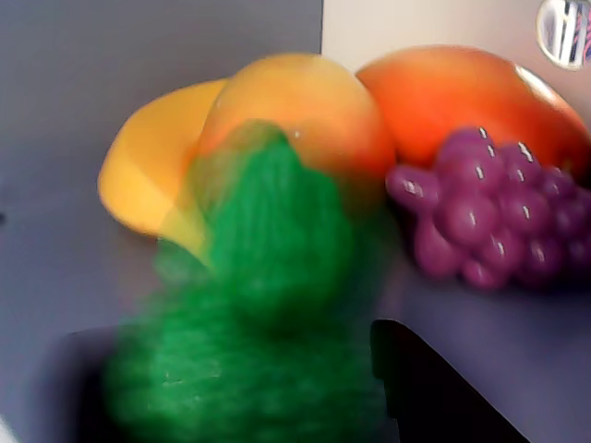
How far off is point (156, 234) from whoever took this picture? Around 19.2 cm
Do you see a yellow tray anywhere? No
Identify whichever of point (443, 192) and point (295, 65) lies farther from the camera. Point (295, 65)
Give the pixel coordinates of the grapes. (488, 211)
